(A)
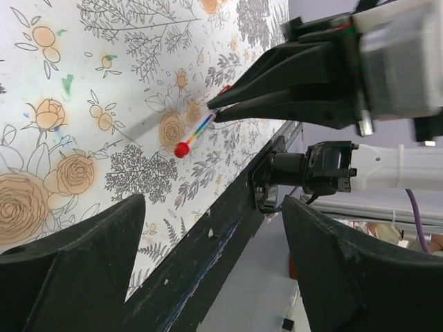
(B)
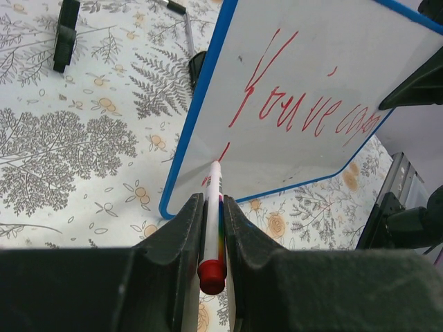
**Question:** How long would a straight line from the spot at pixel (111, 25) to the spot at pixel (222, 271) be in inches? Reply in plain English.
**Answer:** About 12 in, straight-line.

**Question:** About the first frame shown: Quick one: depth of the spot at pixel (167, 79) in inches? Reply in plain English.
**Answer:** Depth: 10 in.

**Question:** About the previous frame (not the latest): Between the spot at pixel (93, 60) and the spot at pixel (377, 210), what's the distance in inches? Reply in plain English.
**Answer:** About 31 in, straight-line.

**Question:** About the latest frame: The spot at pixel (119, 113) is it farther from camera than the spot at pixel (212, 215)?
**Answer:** yes

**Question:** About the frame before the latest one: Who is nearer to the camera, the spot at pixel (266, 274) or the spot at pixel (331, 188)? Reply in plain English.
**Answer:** It's the spot at pixel (331, 188).

